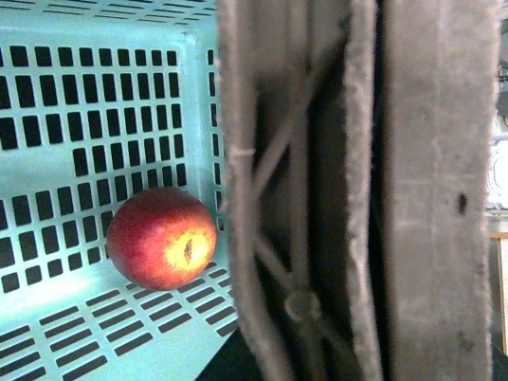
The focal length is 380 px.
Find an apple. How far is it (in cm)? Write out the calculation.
Pixel: (163, 233)
Opposite edges: (126, 202), (197, 274)
Apparent size = √((197 − 126)² + (274 − 202)²) = 101 px
Actual size ≈ 7.3 cm
Distance = focal length × actual size / apparent size = 380 × 7.3 / 101 = 27.5 cm
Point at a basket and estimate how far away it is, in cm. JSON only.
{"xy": [110, 110], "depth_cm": 28.5}
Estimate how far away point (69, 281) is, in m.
0.285
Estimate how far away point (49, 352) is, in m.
0.245
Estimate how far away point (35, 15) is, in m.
0.234
